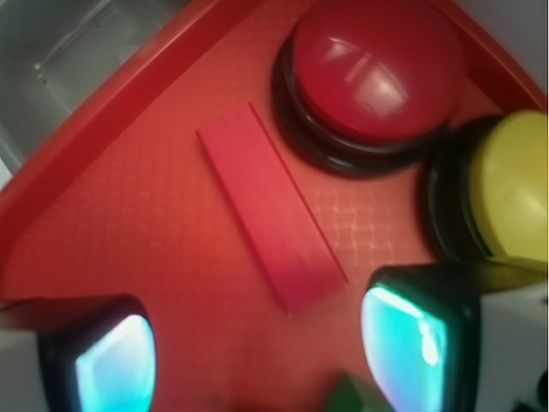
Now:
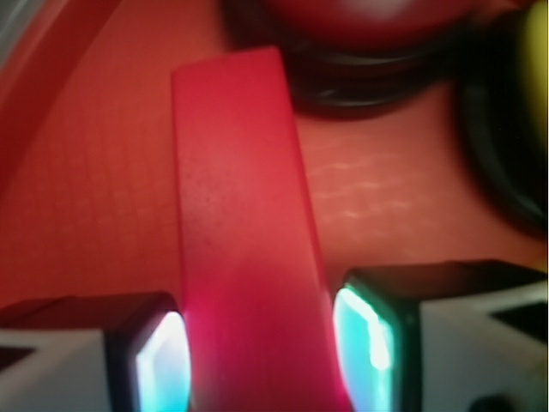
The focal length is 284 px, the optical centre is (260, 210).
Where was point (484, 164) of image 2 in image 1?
[435, 228]
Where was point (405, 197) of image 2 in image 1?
[377, 241]
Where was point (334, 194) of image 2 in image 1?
[327, 230]
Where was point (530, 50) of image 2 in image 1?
[478, 157]
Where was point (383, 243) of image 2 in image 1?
[355, 271]
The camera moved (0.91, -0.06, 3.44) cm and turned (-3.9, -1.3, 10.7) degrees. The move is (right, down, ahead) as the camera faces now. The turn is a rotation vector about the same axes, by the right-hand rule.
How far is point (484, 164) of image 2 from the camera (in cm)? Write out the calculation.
In image 1: (435, 228)
Lens distortion: too large to triangulate
Depth ~ 7.9 cm
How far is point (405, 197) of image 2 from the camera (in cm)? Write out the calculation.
In image 1: (377, 241)
Lens distortion: small
Corrected for the turn = (377, 241) rotated by (3.9, 1.3, -10.7) degrees = (386, 199)
Parallax in x = 386 - 405 = -19 px
Pixels from centre = 386 - 260 = 126 px
Depth = (focal length * move right - pixels from centre * move ahead) / parallax = (284 * 0.91 - 126 * 3.44) / (-19) = (258.44 - 433.44) / (-19) = -175 / (-19) = 9.2 cm
